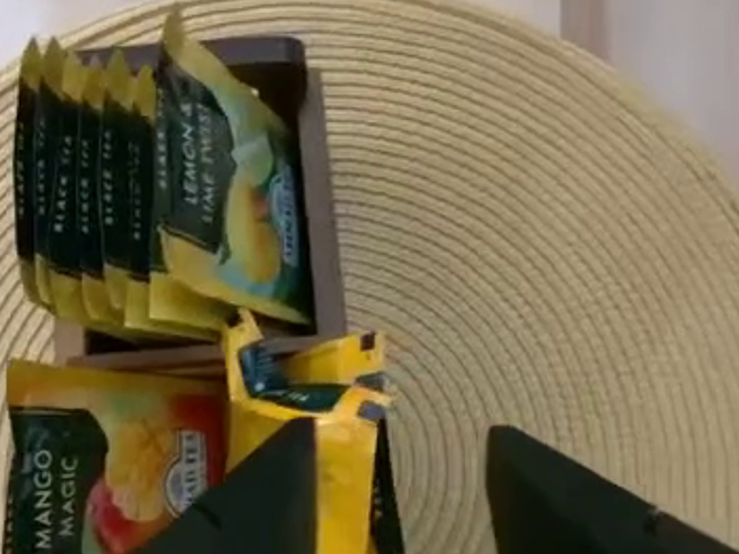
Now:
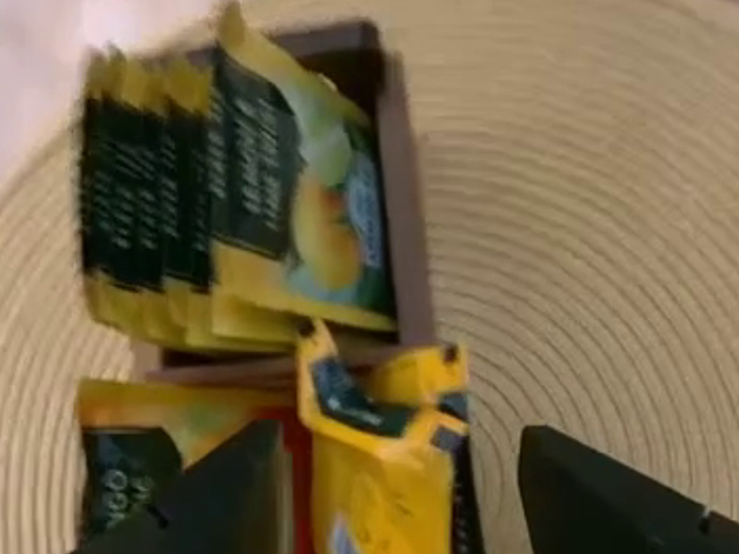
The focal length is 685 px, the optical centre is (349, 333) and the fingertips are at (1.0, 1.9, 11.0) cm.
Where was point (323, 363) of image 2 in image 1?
[249, 349]
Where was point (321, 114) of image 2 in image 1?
[248, 120]
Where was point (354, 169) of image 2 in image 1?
[275, 173]
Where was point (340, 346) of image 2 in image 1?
[265, 334]
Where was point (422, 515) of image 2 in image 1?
[346, 481]
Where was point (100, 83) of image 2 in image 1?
[36, 74]
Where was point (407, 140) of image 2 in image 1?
[322, 149]
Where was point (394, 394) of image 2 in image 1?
[314, 377]
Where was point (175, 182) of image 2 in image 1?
[110, 172]
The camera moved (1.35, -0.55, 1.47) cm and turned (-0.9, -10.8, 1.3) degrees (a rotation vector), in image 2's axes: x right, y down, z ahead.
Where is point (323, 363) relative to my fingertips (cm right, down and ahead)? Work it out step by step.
Match in image 1: (249, 349)
Lens distortion: small
Without the rotation = (249, 349) rotated by (0.9, 10.8, -1.3) degrees = (379, 339)
Disparity in x = 379 - 323 = 56 px
Pixels from centre = 379 - 349 = 30 px
Depth = (focal length * move right - pixels from centre * move ahead) / disparity = (685 * 1.35 - 30 * 1.47) / 56 = (924.75 - 44.1) / 56 = 880.65 / 56 = 15.7 cm
Right of the camera = (x - centre x) * depth / focal length = (323 - 349) * 15.7 / 685 = -0.6 cm
Down from the camera = (y - centre y) * depth / focal length = (363 - 333) * 15.7 / 685 = 0.7 cm
From the fingertips = (right, down, depth) - fingertips = (-0.6, 0.7, 15.7) - (1.0, 1.9, 11.0) = (-1.6, -1.2, 4.7) cm
Is that point where the fingertips would close? no
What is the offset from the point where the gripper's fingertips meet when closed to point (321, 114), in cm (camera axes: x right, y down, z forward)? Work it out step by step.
Match in image 1: (248, 120)
Lens distortion: small
Without the rotation = (248, 120) rotated by (0.9, 10.8, -1.3) degrees = (373, 111)
Disparity in x = 373 - 321 = 52 px
Pixels from centre = 373 - 349 = 24 px
Depth = (focal length * move right - pixels from centre * move ahead) / disparity = (685 * 1.35 - 24 * 1.47) / 52 = (924.75 - 35.28) / 52 = 889.47 / 52 = 17.1 cm
Right of the camera = (x - centre x) * depth / focal length = (321 - 349) * 17.1 / 685 = -0.7 cm
Down from the camera = (y - centre y) * depth / focal length = (114 - 333) * 17.1 / 685 = -5.5 cm
From the fingertips = (right, down, depth) - fingertips = (-0.7, -5.5, 17.1) - (1.0, 1.9, 11.0) = (-1.7, -7.4, 6.1) cm
Is that point where the fingertips would close? no
